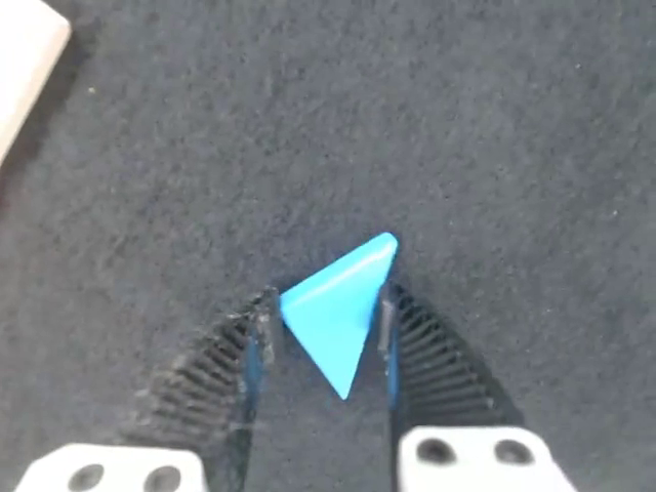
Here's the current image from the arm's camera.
Who's farther from the camera here, the spot at pixel (511, 316) or the spot at pixel (281, 96)? Tell me briefly.
Looks like the spot at pixel (511, 316).
How far is the small light-blue triangle located at (339, 308) from where the picture was taken? Tell me briefly.
That's 12.0 cm.
Depth estimate for the spot at pixel (259, 105), please. Tell me briefly.
The camera is 10.7 cm from the spot at pixel (259, 105).
Estimate the distance that separates the spot at pixel (259, 105) and the spot at pixel (511, 316). Tell me briefly.
Roughly 9.2 cm in a straight line.
